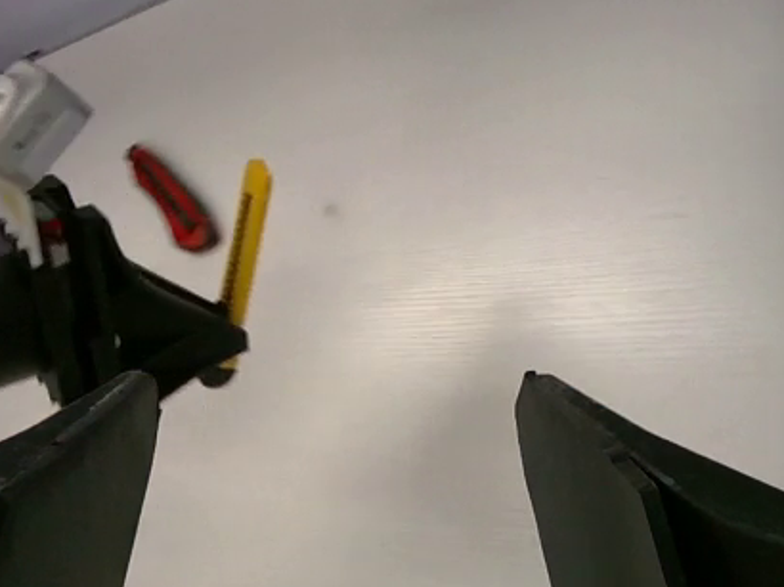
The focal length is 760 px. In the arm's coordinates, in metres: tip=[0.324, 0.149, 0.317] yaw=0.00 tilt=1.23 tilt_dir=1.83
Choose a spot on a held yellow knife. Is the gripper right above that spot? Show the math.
Held yellow knife: pixel (241, 238)
Where the gripper would land: (692, 466)
Gap right in the image ≈ -0.154 m
Gap up in the image ≈ 0.106 m
Image right, in the arm's axes = (cos(yaw), sin(yaw)) = (cos(0.00), sin(0.00)) = (1.000, 0.000)
Image up, in the arm's axes = (-sin(yaw), cos(yaw)) = (0.000, 1.000)
Move = gap right · image right + gap up · image up = -0.154 · (1.000, 0.000) + 0.106 · (0.000, 1.000) = (-0.154, 0.106) m
New position = tip + move = (0.324, 0.149) + (-0.154, 0.106) = (0.170, 0.255) m
Distance to move = √((-0.154)² + 0.106²) = 0.187 m
Lined up (within 0.02 m)? 0.187 ≥ 0.02, so no
